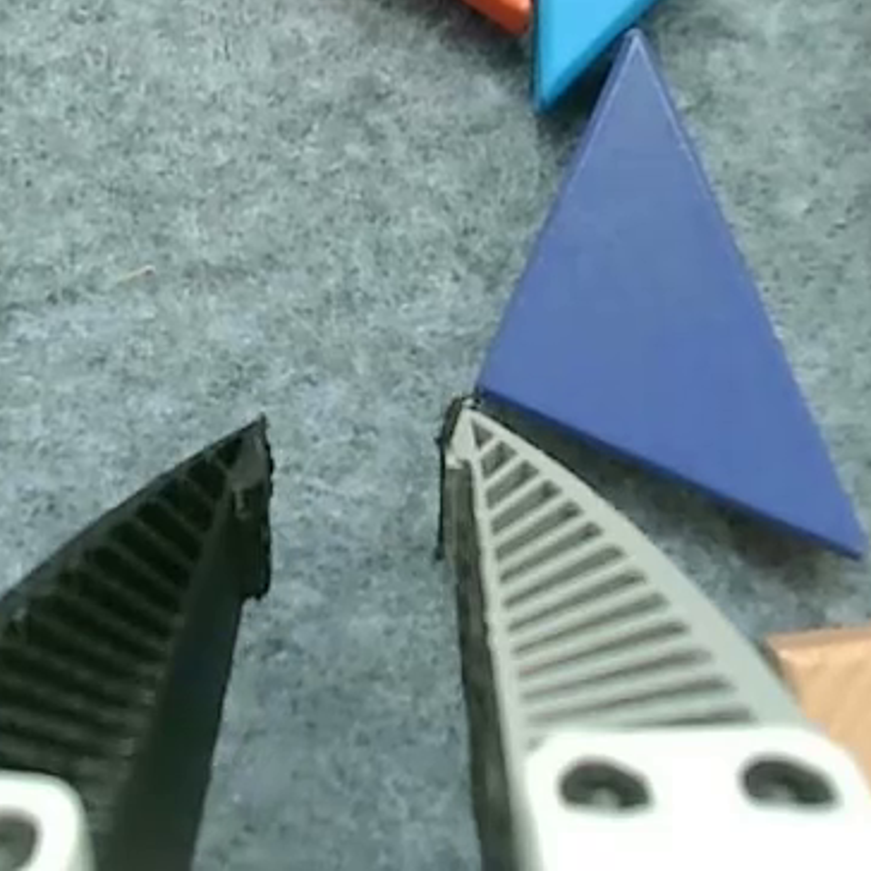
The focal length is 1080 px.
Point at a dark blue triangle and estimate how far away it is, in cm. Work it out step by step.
Position in the image: (640, 343)
Edge pixels: (498, 401), (754, 288)
Span in the image = √((754 - 498)² + (401 - 288)²) = 280 px
Real span ≈ 3.2 cm
Distance = focal length · real span / span in the image = 1080 · 3.2 / 280 = 12.3 cm
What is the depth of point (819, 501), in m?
0.12
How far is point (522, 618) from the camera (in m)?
0.09
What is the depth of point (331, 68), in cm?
14.3
